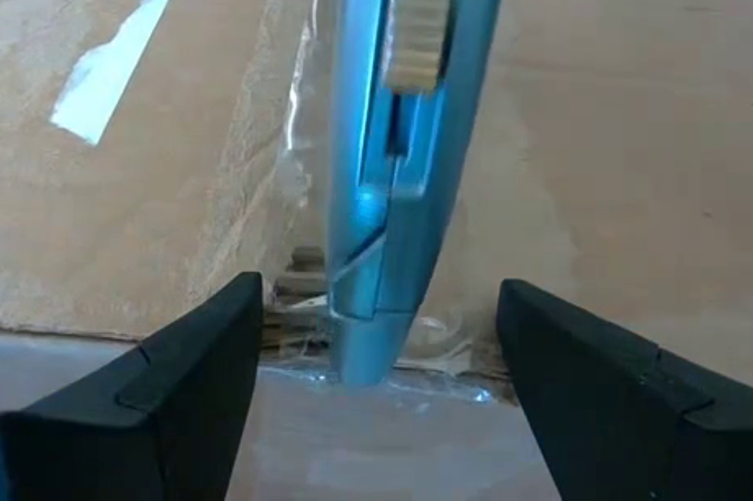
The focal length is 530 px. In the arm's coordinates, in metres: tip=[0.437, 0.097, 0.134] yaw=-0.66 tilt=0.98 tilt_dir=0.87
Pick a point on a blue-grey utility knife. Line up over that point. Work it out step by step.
Blue-grey utility knife: pixel (383, 157)
Spot straight below the gripper: (387, 303)
Gap right in the image ≈ -0.006 m
Gap up in the image ≈ 0.001 m
Image right, in the arm's axes = (cos(yaw), sin(yaw)) = (cos(-0.66), sin(-0.66)) = (0.790, -0.613)
Image up, in the arm's axes = (-sin(yaw), cos(yaw)) = (0.613, 0.790)
Move = gap right · image right + gap up · image up = -0.006 · (0.790, -0.613) + 0.001 · (0.613, 0.790) = (-0.004, 0.004) m
Target = tip + move = (0.437, 0.097) + (-0.004, 0.004) = (0.433, 0.101) m
Distance to move = √((-0.004)² + 0.004²) = 0.006 m
Lined up already (within 0.02 m)? 0.006 < 0.02, so yes
